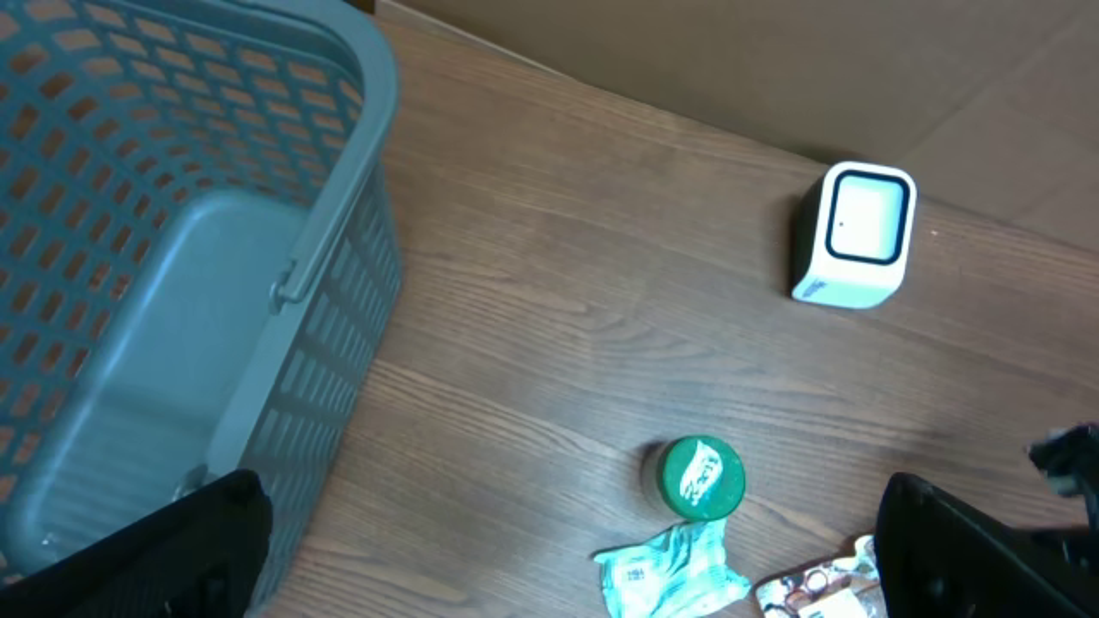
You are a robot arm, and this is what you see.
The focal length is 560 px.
<question>Find which of the grey basket and the jar lies farther from the camera.</question>
<answer>the grey basket</answer>
<question>Looking at the picture, what's the actual width of the jar? (Unit: inches)</question>
<answer>2.5 inches</answer>
<question>How much distance separates the camera from the teal pack? (Unit: inches)</question>
<answer>18.4 inches</answer>
